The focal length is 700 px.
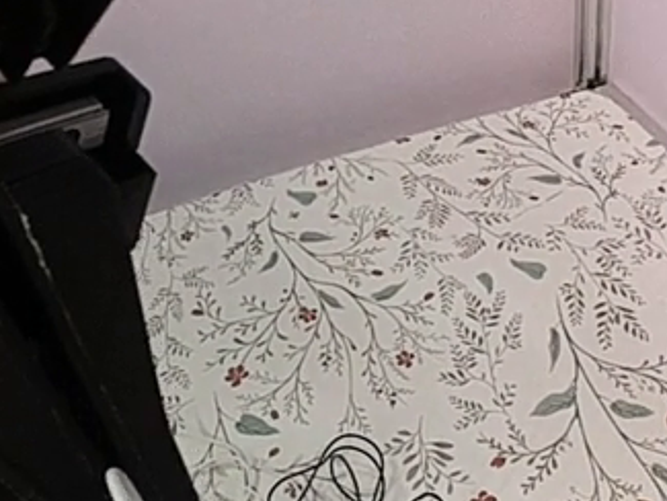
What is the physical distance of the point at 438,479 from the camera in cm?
43.0

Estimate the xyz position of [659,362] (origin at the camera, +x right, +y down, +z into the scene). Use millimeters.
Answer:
(238, 75, 468)

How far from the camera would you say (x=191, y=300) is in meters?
0.582

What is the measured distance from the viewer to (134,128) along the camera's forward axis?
0.145m

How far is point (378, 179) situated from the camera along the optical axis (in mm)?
664

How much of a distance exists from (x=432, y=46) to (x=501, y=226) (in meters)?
0.240

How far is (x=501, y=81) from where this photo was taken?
30.58 inches

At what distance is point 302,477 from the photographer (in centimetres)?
44.5

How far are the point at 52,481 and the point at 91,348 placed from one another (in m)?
0.022

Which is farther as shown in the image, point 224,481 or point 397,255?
point 397,255

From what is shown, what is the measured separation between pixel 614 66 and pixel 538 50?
91 millimetres

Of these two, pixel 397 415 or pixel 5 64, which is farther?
pixel 397 415

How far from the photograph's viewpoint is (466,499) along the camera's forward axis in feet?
1.366

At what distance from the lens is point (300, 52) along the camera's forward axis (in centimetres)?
69.2

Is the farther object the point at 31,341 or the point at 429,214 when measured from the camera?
the point at 429,214

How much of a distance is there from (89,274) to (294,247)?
19.84 inches

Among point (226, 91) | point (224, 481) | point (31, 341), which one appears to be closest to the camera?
point (31, 341)

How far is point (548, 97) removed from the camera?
73.0cm

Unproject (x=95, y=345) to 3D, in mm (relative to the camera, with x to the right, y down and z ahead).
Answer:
(-37, 15, 104)

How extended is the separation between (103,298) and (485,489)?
1.210 ft

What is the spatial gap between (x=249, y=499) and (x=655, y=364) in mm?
304

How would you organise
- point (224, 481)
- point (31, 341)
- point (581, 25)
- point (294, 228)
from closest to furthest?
point (31, 341)
point (224, 481)
point (294, 228)
point (581, 25)

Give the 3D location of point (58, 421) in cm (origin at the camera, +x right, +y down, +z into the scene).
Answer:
(-4.0, 2.5, 9.5)
